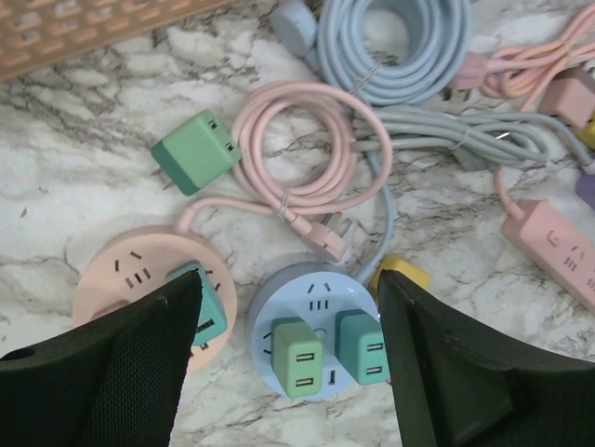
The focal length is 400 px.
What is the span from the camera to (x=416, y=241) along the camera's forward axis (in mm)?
364

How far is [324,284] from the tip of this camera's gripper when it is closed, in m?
0.167

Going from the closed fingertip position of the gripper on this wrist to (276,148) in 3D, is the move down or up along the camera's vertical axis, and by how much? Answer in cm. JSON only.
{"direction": "up", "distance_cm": 7.8}

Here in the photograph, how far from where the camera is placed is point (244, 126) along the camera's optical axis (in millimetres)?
288

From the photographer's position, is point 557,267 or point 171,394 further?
point 557,267

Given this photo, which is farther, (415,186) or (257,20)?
(415,186)

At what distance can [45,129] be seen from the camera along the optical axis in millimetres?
271

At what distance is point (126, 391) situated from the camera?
8.5 cm

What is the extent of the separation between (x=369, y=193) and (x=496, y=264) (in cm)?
18.4

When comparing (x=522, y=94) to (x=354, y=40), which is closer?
(x=354, y=40)

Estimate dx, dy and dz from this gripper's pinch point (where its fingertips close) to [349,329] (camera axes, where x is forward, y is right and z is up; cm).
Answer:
(14.2, 4.0, -5.6)

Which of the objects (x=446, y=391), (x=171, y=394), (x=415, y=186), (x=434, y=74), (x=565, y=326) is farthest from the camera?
(x=565, y=326)

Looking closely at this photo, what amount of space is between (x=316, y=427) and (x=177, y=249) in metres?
0.213

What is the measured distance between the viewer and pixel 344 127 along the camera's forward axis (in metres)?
0.307

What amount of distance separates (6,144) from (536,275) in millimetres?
475

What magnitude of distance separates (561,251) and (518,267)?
0.139 ft

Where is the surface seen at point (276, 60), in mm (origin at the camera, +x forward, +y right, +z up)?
(305, -16, 123)

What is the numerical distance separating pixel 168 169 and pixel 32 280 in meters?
0.124

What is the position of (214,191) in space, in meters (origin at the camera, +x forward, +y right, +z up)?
(0.307, -0.063, 0.024)

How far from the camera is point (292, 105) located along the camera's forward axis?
1.027 ft

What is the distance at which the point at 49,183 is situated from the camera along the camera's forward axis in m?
0.276

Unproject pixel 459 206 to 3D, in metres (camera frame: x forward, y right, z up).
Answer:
(0.371, 0.152, 0.016)

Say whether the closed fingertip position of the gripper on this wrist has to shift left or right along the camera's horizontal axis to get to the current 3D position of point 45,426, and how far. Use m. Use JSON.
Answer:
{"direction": "left", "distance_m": 0.034}

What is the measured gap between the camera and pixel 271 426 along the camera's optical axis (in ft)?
1.150

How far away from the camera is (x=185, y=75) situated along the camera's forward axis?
290 mm

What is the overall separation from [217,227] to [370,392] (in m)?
0.212

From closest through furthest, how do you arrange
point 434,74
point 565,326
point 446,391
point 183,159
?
1. point 446,391
2. point 183,159
3. point 434,74
4. point 565,326
